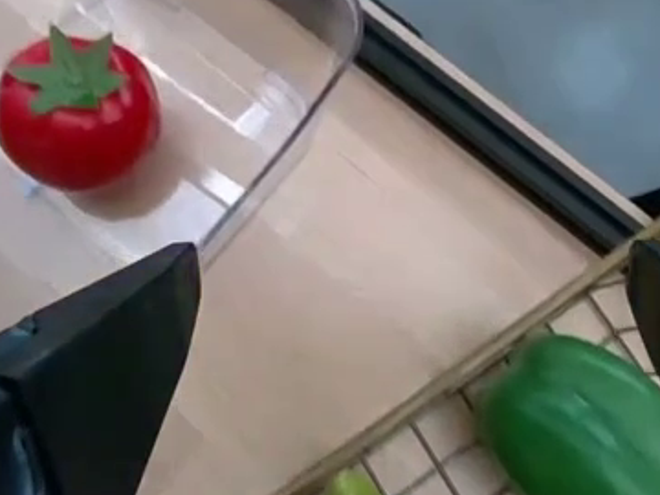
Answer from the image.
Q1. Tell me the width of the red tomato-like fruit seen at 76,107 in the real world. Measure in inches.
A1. 2.6 inches

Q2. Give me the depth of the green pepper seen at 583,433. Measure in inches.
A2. 9.1 inches

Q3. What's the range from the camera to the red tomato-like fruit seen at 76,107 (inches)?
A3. 9.6 inches

